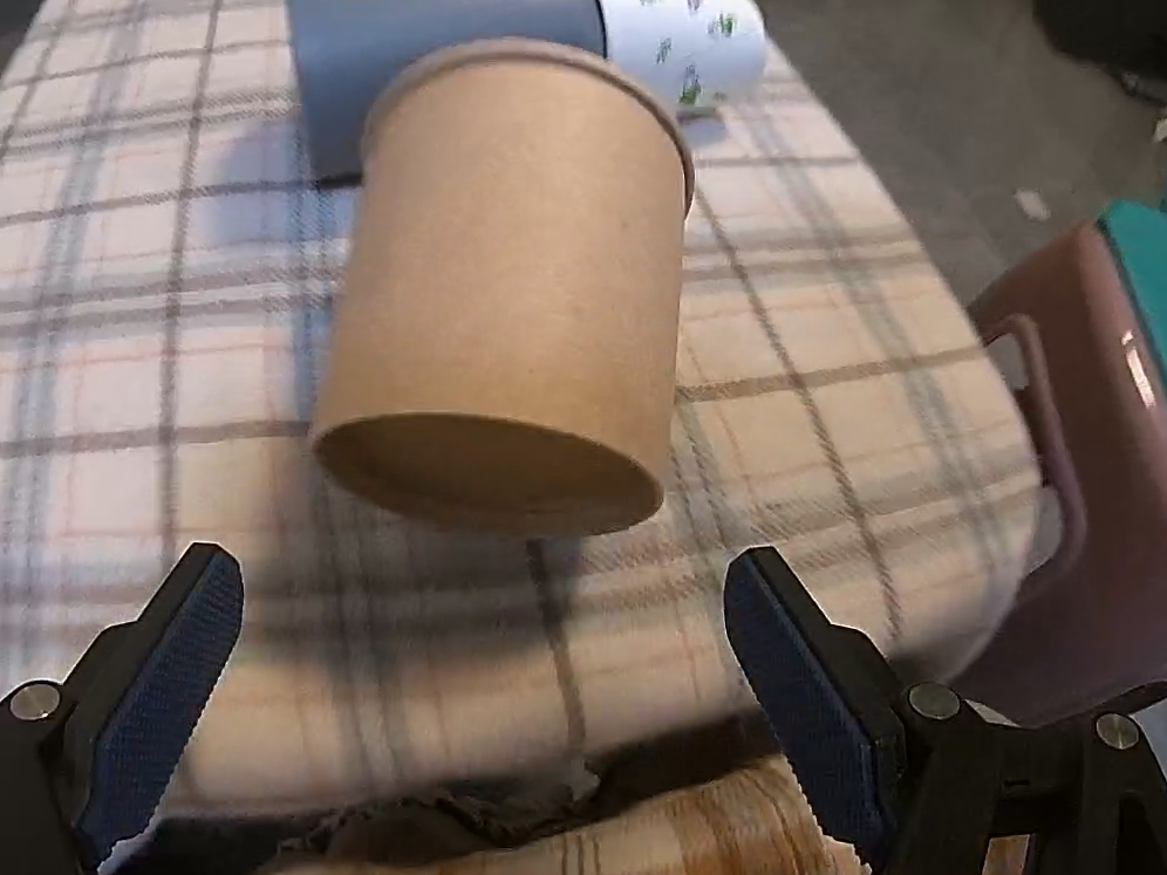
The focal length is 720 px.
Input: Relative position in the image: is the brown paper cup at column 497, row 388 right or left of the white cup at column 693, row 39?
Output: Left
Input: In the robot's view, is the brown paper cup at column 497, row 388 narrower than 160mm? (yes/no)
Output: Yes
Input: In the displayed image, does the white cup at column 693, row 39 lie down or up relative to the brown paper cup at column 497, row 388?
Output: Up
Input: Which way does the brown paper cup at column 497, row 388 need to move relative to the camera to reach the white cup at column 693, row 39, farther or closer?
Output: Farther
